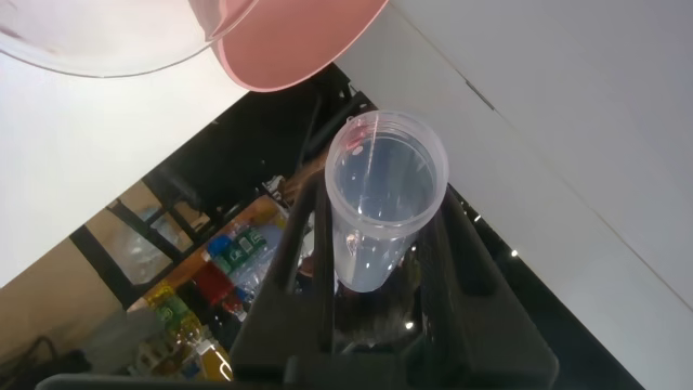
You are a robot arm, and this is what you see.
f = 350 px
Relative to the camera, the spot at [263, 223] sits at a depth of 79 cm.
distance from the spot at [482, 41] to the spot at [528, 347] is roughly 33 cm
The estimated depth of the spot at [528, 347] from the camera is 7 cm.
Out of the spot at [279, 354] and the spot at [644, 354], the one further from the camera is the spot at [644, 354].
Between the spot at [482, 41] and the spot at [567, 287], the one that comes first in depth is the spot at [482, 41].
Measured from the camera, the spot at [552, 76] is 29 cm away.
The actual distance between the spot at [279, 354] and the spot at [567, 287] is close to 59 cm.
